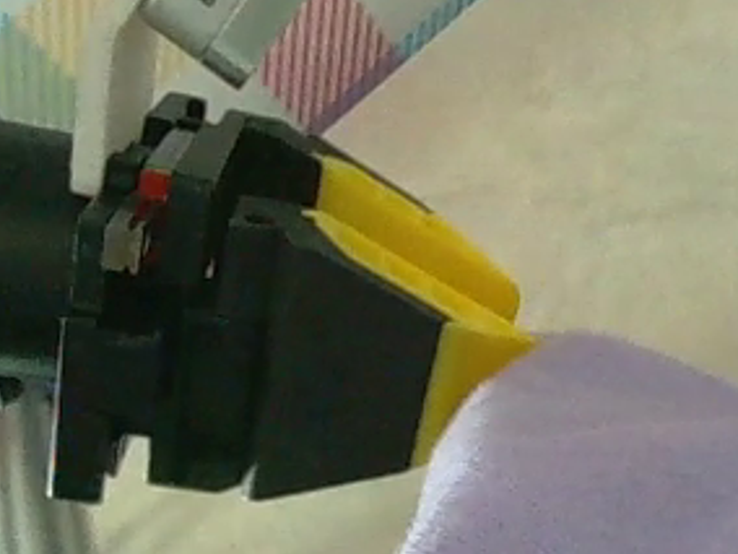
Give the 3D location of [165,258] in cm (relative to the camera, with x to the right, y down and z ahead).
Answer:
(-3.9, -0.3, 20.9)

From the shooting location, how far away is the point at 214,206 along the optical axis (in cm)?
21.6

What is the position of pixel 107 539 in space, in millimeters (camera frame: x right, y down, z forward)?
(-133, 137, 546)

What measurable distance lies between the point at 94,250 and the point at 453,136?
0.414 m

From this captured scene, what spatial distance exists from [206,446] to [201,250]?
1.63 inches

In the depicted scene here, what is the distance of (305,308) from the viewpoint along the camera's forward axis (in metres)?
0.206

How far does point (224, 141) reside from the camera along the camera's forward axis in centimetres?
24.0

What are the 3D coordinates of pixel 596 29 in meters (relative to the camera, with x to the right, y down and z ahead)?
(0.129, -0.139, 0.574)

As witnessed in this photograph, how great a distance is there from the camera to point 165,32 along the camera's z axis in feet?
0.662

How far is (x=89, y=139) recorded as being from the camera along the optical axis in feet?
0.702

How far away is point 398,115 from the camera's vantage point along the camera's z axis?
652 mm

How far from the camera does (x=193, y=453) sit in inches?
8.65

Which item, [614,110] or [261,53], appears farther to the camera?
[614,110]

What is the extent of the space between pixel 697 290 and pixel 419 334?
22.7 cm

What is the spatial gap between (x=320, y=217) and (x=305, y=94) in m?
0.532

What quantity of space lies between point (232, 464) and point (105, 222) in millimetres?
57

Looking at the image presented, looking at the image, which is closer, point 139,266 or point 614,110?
point 139,266

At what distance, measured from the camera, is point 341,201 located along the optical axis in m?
0.261

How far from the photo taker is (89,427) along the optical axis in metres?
0.208

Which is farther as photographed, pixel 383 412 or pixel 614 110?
pixel 614 110

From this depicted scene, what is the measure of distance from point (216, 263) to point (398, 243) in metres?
0.063
